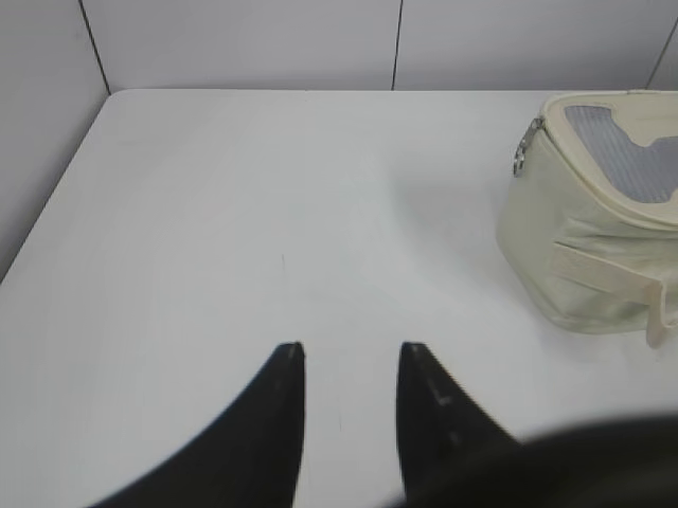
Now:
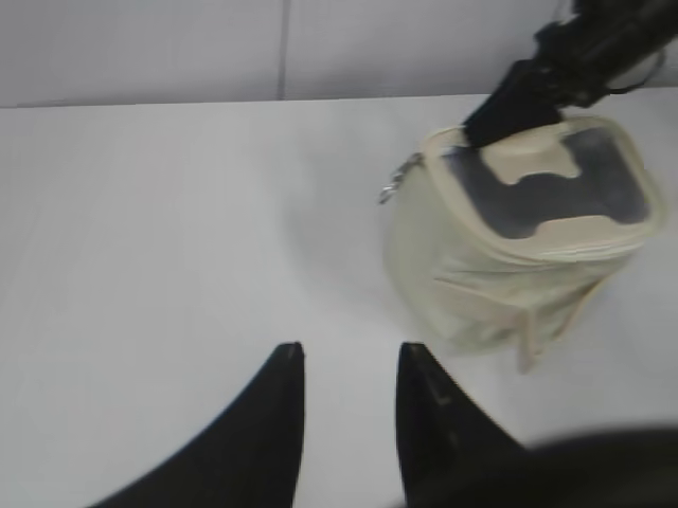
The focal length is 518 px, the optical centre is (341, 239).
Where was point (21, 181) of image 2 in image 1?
[197, 152]
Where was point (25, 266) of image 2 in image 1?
[195, 218]
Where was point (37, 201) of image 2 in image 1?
[208, 169]
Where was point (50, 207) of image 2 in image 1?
[218, 175]
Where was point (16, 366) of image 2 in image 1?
[180, 295]
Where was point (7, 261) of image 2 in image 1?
[181, 213]
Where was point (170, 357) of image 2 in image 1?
[307, 307]
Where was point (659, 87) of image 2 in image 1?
out of view
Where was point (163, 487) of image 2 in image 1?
on the gripper
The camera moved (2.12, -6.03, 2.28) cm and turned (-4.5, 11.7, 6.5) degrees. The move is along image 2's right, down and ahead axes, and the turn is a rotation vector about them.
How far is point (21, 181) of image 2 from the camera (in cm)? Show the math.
Match in image 1: (197, 152)
Lens distortion: small
With the camera's turn undone = (197, 152) rotated by (4.5, -11.7, -6.5) degrees = (58, 125)
Shift in y = 125 - 181 = -56 px
Pixels from centre = 125 - 239 = -114 px
Depth = (focal length * move down - pixels from centre * move ahead) / shift = (518 * (-6.03) - (-114) * 2.28) / (-56) = (-3123.54 - (-259.92)) / (-56) = -2863.62 / (-56) = 51.1 cm
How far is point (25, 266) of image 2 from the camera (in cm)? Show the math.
Match in image 1: (195, 218)
Lens distortion: small
With the camera's turn undone = (195, 218) rotated by (4.5, -11.7, -6.5) degrees = (67, 198)
Shift in y = 198 - 266 = -68 px
Pixels from centre = 198 - 239 = -41 px
Depth = (focal length * move down - pixels from centre * move ahead) / shift = (518 * (-6.03) - (-41) * 2.28) / (-68) = (-3123.54 - (-93.48)) / (-68) = -3030.06 / (-68) = 44.6 cm
